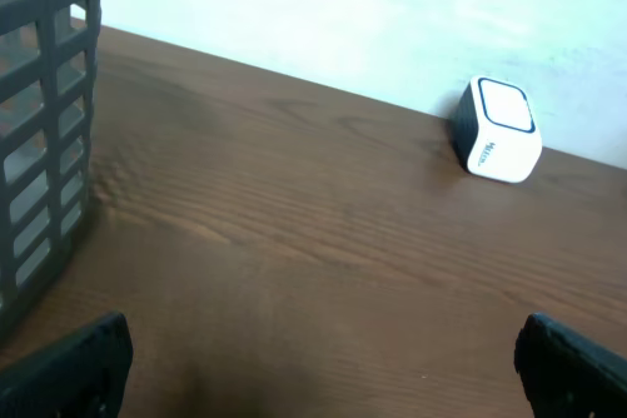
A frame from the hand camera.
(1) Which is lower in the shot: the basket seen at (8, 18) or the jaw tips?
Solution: the jaw tips
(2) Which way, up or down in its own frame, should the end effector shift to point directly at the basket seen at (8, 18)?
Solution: up
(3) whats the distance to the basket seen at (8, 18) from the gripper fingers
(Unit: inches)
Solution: 5.3
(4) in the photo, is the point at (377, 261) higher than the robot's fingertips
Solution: yes
